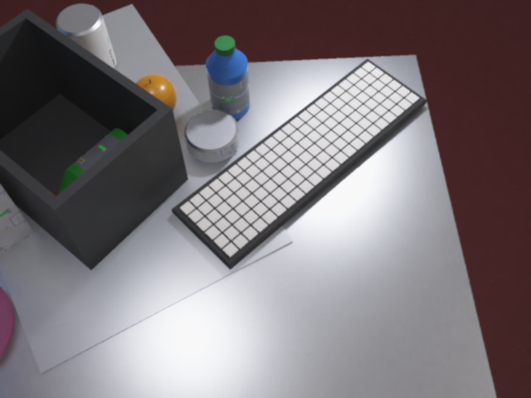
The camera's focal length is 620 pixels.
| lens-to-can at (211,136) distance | 96.2 centimeters. |
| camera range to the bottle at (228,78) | 94.1 centimeters. |
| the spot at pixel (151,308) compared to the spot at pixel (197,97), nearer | The spot at pixel (151,308). |
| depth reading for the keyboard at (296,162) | 95.6 centimeters. |
